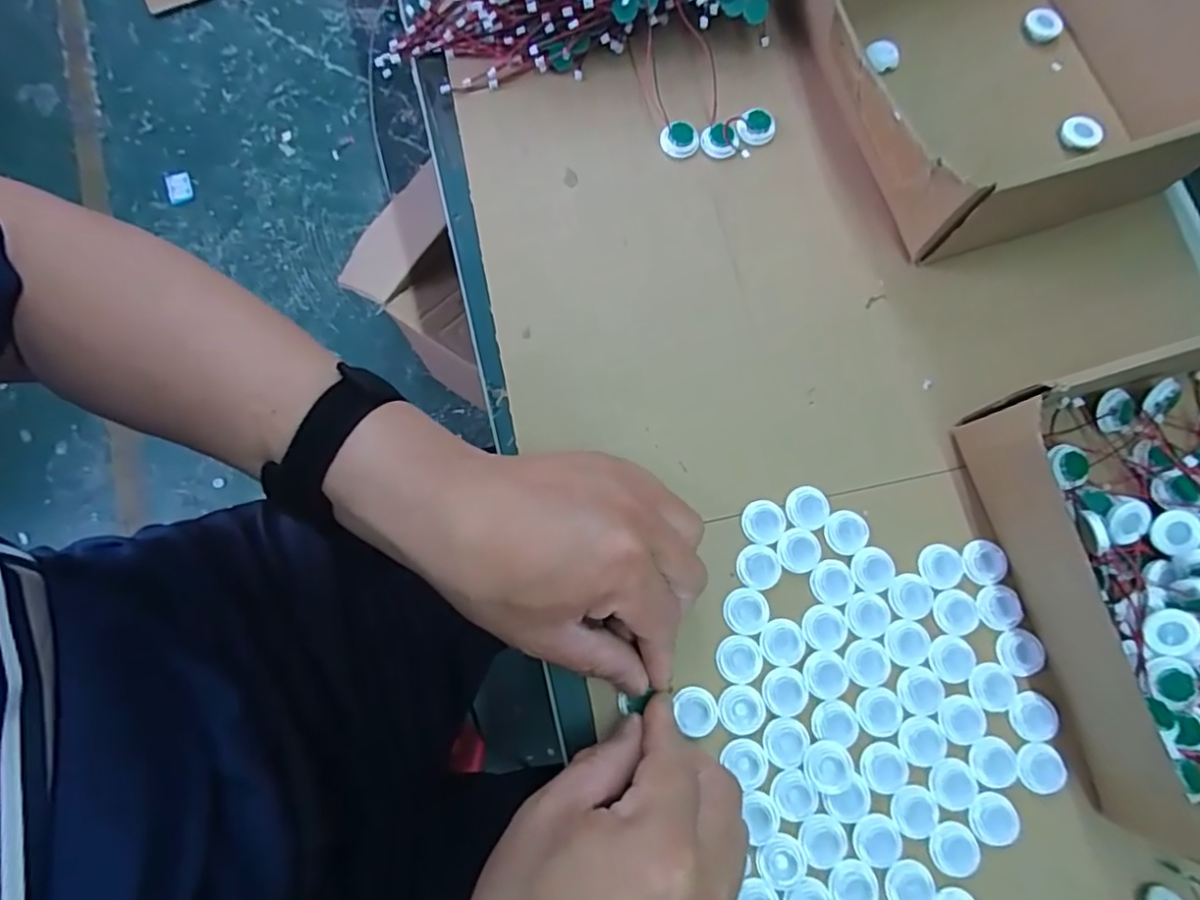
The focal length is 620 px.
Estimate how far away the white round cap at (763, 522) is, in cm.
32.1
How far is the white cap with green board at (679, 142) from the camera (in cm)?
36.9
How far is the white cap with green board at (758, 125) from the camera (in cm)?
37.2
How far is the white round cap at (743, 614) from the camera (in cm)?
31.1
